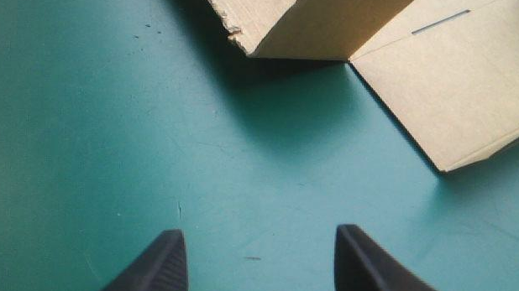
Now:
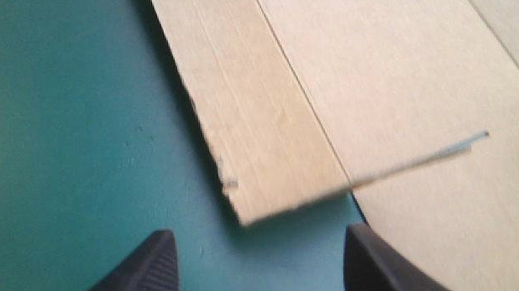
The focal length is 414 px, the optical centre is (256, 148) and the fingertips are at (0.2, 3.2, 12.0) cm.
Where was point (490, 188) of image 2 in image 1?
[477, 48]
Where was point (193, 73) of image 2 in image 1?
out of view
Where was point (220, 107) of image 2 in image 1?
out of view
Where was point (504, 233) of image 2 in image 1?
[495, 81]
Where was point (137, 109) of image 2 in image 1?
[129, 14]
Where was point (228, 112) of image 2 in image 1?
out of view
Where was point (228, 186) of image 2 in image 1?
[234, 32]
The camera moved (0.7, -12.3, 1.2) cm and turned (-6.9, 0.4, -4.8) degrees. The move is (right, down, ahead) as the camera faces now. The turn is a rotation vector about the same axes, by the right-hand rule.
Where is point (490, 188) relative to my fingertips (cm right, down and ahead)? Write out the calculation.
Match in image 1: (477, 48)
Lens distortion: small
Without the rotation = (477, 48) rotated by (6.9, -0.4, 4.8) degrees = (491, 14)
Parallax in y = 14 - 188 = -174 px
Pixels from centre = 14 - 148 = -134 px
Depth = (focal length · move down - pixels from centre · move ahead) / parallax = (414 · (-12.3) - (-134) · 1.2) / (-174) = (-5092.2 - (-160.8)) / (-174) = -4931.4 / (-174) = 28.3 cm
Right of the camera ≈ 15.8 cm
Down from the camera ≈ 2.7 cm
From the fingertips = (right, down, depth) - fingertips = (15.8, 2.7, 28.3) - (0.2, 3.2, 12.0) = (15.6, -0.5, 16.3) cm
Between the fingers? no
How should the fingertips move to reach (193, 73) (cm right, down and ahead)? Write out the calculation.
Match in image 1: out of view, so can't triangulate
Depth by eye ≈ 26.7 cm
Right of the camera = (x - centre x) · depth / focal length = (193 - 256) · 26.7 / 414 = -4.1 cm
Down from the camera = (y - centre y) · depth / focal length = (73 - 148) · 26.7 / 414 = -4.8 cm
From the fingertips = (right, down, depth) - fingertips = (-4.1, -4.8, 26.7) - (0.2, 3.2, 12.0) = (-4.3, -8.0, 14.7) cm
Between the fingers? no
